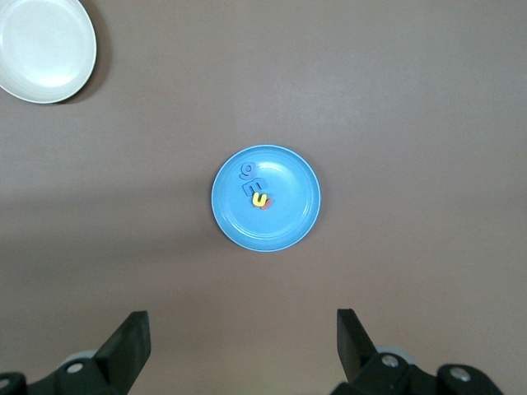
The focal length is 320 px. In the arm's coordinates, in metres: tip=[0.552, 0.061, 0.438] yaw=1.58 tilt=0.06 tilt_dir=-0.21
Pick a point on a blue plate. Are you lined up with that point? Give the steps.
Blue plate: pixel (269, 170)
Spot straight below the gripper: (260, 189)
Gap right in the image ≈ 0.017 m
Gap up in the image ≈ 0.035 m
Image right, in the arm's axes = (cos(yaw), sin(yaw)) = (cos(1.58), sin(1.58)) = (-0.009, 1.000)
Image up, in the arm's axes = (-sin(yaw), cos(yaw)) = (-1.000, -0.009)
Move = gap right × image right + gap up × image up = 0.017 × (-0.009, 1.000) + 0.035 × (-1.000, -0.009) = (-0.035, 0.017) m
Goal = tip + move = (0.552, 0.061) + (-0.035, 0.017) = (0.517, 0.078) m
Distance to move = √((-0.035)² + 0.017²) = 0.039 m
Lined up (within 0.02 m)? 0.039 ≥ 0.02, so no
